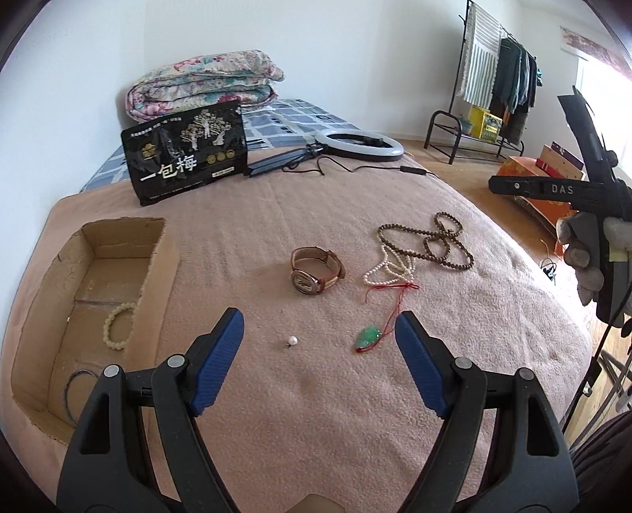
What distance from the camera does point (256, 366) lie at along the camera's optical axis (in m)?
0.193

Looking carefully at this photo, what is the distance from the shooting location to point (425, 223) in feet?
1.241

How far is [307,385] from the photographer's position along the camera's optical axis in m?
0.186

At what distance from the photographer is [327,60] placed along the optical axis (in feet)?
4.272

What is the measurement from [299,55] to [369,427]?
1.771 m

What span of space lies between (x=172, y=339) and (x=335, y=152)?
1.724 feet

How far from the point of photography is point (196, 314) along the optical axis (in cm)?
22.4

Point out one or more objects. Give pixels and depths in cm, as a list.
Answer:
- black bag (186,152): 37.3 cm

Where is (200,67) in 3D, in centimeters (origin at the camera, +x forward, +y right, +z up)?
(73.1, -49.1, 76.8)

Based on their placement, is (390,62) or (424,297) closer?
(424,297)

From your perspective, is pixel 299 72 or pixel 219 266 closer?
pixel 219 266

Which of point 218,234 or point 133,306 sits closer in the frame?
point 133,306

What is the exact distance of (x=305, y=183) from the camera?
44.6 cm

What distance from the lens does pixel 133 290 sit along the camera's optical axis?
0.732 ft

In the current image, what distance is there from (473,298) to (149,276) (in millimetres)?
368

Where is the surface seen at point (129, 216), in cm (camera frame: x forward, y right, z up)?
(33.9, -33.4, 5.8)

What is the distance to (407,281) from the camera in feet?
0.913

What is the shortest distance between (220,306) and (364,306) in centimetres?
15.2
